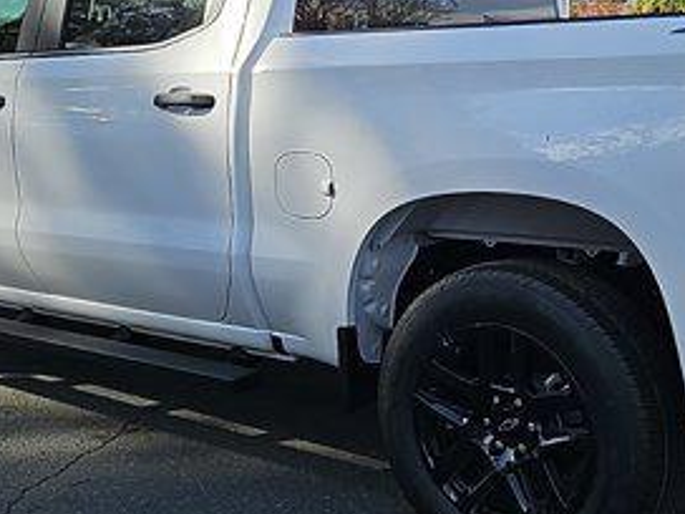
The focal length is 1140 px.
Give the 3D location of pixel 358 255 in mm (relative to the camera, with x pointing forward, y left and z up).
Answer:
(3262, -49, 4)

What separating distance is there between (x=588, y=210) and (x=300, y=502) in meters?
1.42

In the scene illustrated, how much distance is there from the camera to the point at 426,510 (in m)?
3.21

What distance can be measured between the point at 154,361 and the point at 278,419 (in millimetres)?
783

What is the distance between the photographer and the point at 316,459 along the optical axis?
13.1 feet

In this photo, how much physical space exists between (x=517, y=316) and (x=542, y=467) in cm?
43

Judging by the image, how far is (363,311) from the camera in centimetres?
336

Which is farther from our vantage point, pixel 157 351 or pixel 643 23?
pixel 157 351

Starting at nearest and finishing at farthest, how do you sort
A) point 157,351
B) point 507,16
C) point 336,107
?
point 336,107 < point 157,351 < point 507,16

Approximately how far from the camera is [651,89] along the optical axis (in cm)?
263

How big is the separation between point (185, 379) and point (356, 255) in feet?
6.21

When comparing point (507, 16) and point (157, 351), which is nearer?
point (157, 351)

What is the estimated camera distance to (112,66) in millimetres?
3833

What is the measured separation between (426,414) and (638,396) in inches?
25.9

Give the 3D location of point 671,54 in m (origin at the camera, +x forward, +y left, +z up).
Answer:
(2.59, -0.76, 0.47)

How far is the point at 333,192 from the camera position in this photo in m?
3.26

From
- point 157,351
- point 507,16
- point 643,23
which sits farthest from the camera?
point 507,16

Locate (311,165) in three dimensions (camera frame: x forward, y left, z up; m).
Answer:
(3.30, 0.09, 0.27)

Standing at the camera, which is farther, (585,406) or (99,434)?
(99,434)

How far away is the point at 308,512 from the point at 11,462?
117 centimetres

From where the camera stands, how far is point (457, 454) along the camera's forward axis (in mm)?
3181

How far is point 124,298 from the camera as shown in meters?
3.96

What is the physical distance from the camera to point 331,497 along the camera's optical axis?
3676mm
